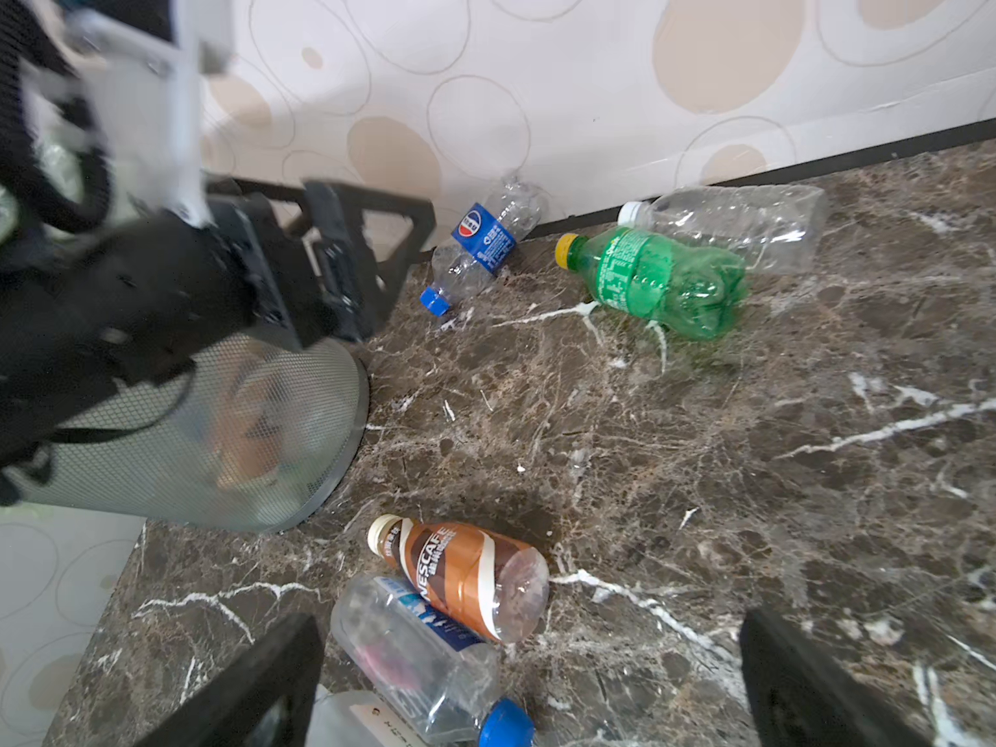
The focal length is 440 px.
<question>If you reflected this image in a mirror held along its bottom edge, would the reflection show the green bottle seen at (650, 277) to the left or right of the brown Nescafe bottle seen at (481, 576)?</question>
<answer>Right.</answer>
<question>From the camera's view, which side of the green bottle seen at (650, 277) faces away from the brown Nescafe bottle seen at (481, 576), left or right, so a sideways reach there won't hit the brown Nescafe bottle seen at (481, 576)?</question>
<answer>Right.</answer>
